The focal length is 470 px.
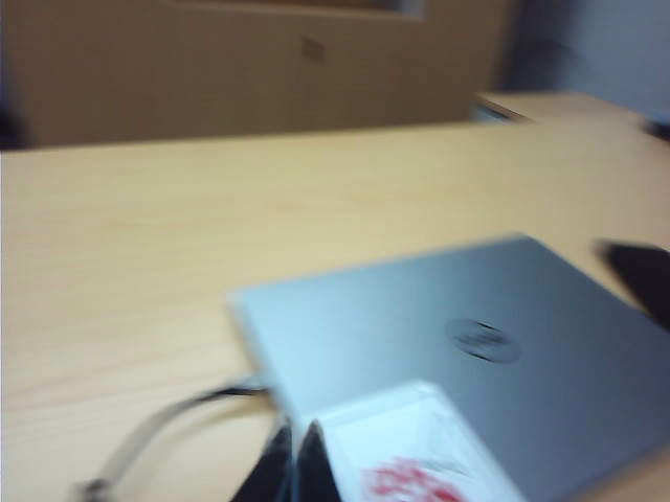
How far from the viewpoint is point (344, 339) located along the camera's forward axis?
1.133 ft

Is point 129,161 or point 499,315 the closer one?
point 499,315

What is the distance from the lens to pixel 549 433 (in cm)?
29.6

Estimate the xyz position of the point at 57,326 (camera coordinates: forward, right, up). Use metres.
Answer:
(0.358, -0.215, -0.056)

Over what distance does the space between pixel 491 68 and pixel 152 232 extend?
225.2 cm

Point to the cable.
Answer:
(160, 418)

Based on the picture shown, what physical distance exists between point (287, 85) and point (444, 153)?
1.353 m

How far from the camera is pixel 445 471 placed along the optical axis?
267mm

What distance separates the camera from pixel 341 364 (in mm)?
325

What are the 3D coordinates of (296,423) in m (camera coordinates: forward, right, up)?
(0.283, -0.028, -0.102)

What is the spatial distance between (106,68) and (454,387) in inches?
68.34

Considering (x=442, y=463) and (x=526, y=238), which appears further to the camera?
(x=526, y=238)

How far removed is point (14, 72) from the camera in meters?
1.516

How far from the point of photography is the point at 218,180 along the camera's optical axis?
58.9 cm

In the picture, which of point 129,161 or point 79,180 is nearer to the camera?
point 79,180

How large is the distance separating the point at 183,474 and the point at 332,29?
6.280ft

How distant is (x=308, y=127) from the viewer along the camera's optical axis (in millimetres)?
2075

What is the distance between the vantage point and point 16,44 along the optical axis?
1480mm
